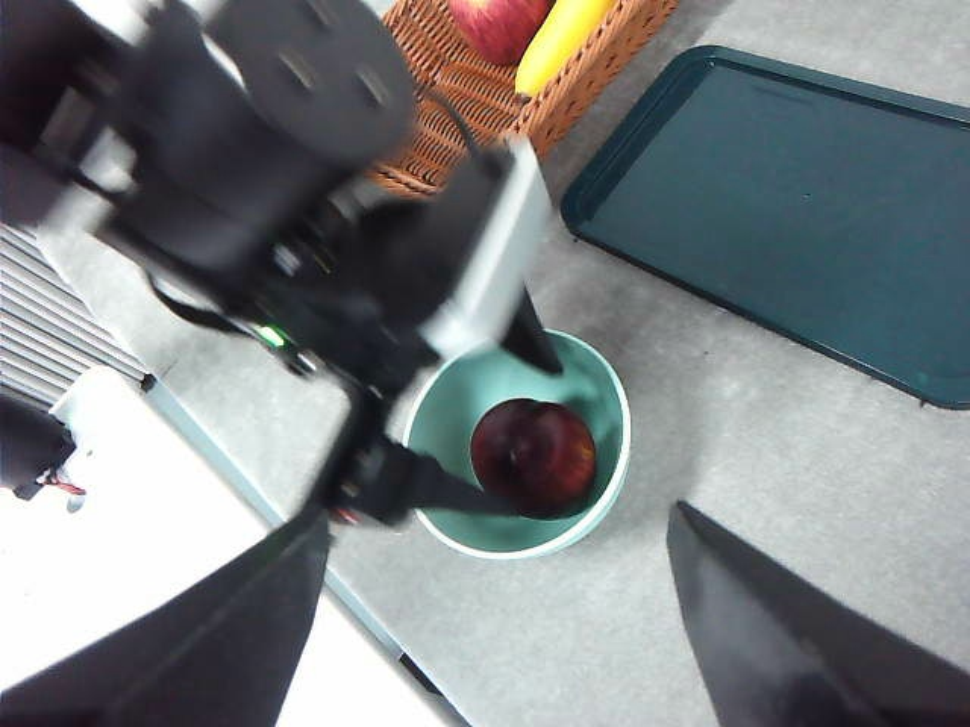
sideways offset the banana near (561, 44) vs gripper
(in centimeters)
Centering the tool tip on the banana near (561, 44) calls for a sideways translation of 4.2 cm to the right.
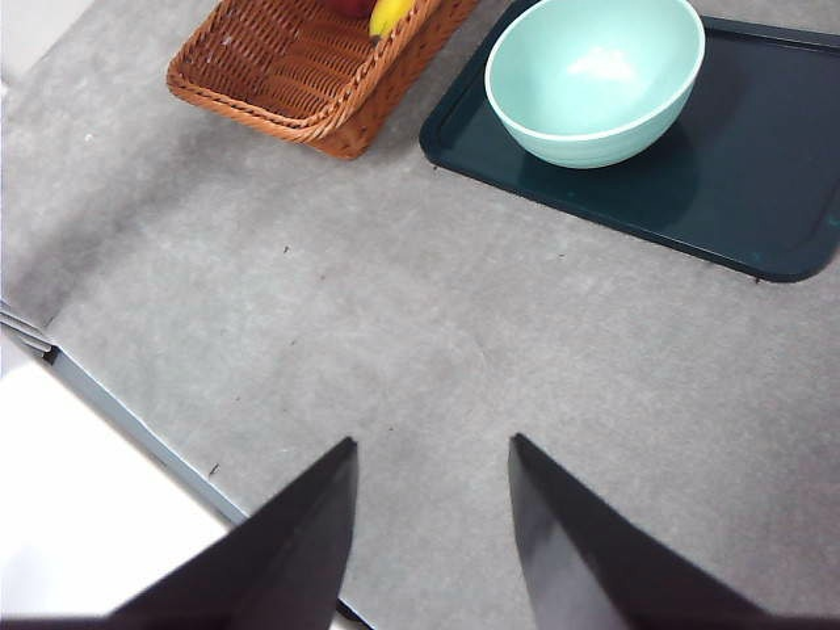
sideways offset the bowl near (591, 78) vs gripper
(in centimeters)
Centering the tool tip on the bowl near (591, 78) calls for a sideways translation of 10.5 cm to the right.
